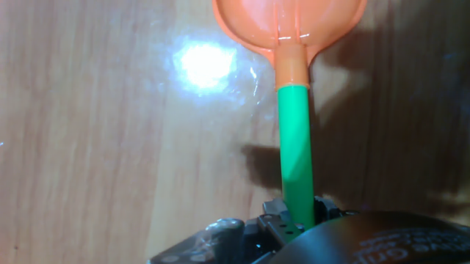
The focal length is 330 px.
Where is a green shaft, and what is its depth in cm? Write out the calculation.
Pixel: (292, 94)
Endpoints: (280, 158), (310, 156)
Size in pixels = √((310 - 280)² + (158 - 156)²) = 30 px
Real size ≈ 1.6 cm
Depth = focal length · real size / size in pixels = 330 · 1.6 / 30 = 17.6 cm
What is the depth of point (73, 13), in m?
0.265
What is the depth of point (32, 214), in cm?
30.4
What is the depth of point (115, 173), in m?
0.291
